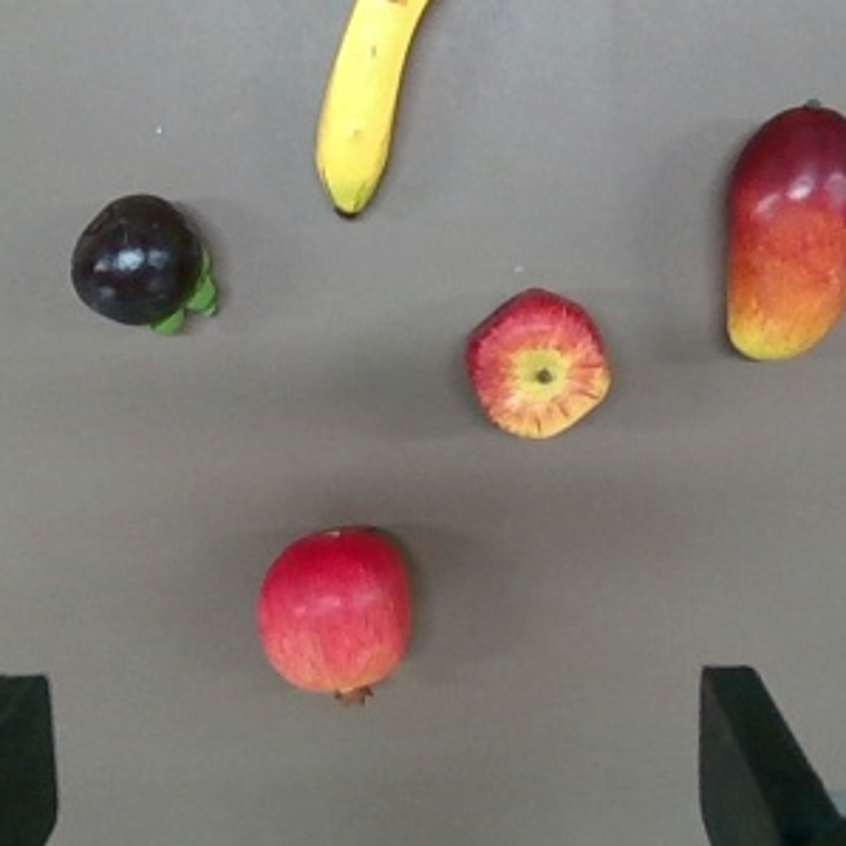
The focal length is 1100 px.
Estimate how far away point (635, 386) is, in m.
0.562
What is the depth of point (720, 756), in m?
0.143
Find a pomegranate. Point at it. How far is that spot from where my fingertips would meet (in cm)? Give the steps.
Where the fingertips would meet: at (384, 695), depth ≈ 16.4 cm
Pomegranate: at (335, 609), depth ≈ 51.6 cm
Ahead = object depth - fingertip depth = 51.6 - 16.4 = 35.2 cm
Right of the fingertips ≈ -4.5 cm
Down from the fingertips ≈ 9.3 cm
Distance = sqrt(ahead^2 + right^2 + down^2) = sqrt(35.2^2 + (-4.5)^2 + 9.3^2) = 36.7 cm
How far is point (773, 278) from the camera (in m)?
0.498
